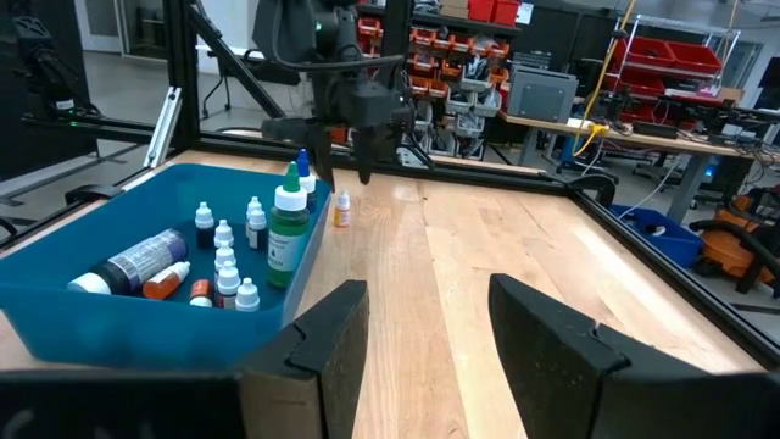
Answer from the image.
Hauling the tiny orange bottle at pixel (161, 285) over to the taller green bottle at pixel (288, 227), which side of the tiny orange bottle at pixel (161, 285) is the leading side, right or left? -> Right
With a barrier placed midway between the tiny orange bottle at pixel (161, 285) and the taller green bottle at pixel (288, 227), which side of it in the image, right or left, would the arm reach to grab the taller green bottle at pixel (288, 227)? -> Right
